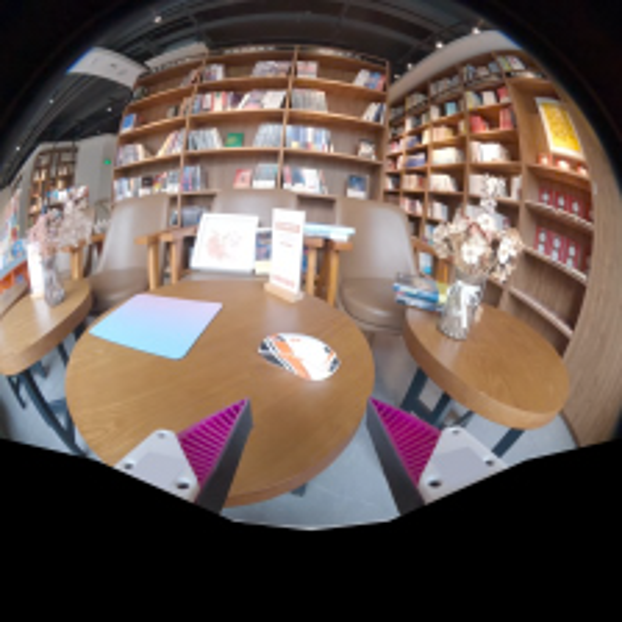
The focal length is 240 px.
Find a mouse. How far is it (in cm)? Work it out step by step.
Position in the image: (301, 354)
Endpoints: (267, 338), (335, 371)
Apparent span = sqrt((335 - 267)**2 + (371 - 338)**2) = 76 px
Real span ~ 11.4 cm
Distance = focal length * real span / apparent span = 240 * 11.4 / 76 = 36.0 cm
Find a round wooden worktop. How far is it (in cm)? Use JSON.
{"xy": [167, 404], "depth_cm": 25.2}
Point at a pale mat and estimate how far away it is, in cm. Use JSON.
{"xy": [156, 326], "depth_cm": 40.1}
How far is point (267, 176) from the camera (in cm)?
173.4
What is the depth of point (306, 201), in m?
2.08
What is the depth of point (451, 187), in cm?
212.4
